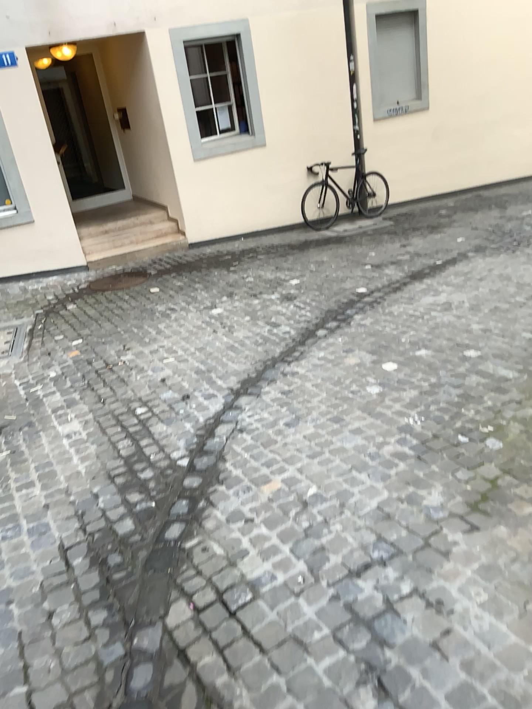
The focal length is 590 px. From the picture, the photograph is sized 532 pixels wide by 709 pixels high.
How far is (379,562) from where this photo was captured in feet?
6.91

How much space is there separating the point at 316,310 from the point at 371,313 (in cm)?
47

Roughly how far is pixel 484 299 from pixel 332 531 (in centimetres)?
283

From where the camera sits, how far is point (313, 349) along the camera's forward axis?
4141 mm

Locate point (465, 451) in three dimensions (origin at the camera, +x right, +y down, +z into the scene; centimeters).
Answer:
(94, 49, 277)

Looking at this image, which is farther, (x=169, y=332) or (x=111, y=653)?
(x=169, y=332)

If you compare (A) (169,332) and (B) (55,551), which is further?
(A) (169,332)

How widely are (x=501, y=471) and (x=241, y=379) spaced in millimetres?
1854

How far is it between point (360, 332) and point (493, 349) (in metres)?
0.94

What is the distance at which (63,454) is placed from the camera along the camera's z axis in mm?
3268

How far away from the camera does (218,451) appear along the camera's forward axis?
3.08 meters

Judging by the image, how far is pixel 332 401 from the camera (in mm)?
3496

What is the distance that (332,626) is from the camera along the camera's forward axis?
1822 millimetres

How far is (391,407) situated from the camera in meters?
3.34

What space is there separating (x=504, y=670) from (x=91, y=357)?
3717mm

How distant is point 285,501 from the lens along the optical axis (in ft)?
8.41

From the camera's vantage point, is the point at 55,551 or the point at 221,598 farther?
the point at 55,551

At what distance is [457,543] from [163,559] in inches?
44.2

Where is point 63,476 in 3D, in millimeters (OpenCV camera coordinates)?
(-1036, 668, 3041)

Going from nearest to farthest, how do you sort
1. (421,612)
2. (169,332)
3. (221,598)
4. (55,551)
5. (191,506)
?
(421,612) < (221,598) < (55,551) < (191,506) < (169,332)

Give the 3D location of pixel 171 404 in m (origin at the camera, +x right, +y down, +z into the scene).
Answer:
(-0.59, 0.36, 3.72)

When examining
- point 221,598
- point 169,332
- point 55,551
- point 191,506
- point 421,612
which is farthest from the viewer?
point 169,332

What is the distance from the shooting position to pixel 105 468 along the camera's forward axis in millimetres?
3080
